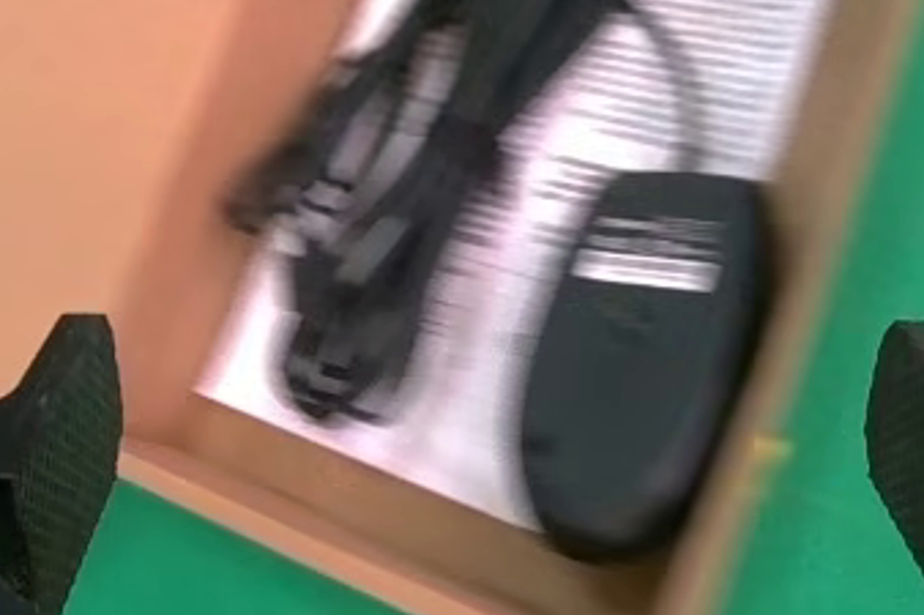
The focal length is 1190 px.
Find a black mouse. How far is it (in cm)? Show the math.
Position in the image: (641, 351)
Opposite edges: (568, 552), (709, 176)
Span in the image = √((709 − 568)² + (552 − 176)²) = 402 px
Real span ≈ 9.9 cm
Depth = focal length × real span / span in the image = 1190 × 9.9 / 402 = 29.3 cm
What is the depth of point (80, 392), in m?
0.141
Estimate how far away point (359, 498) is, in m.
0.341
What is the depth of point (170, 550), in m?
0.360
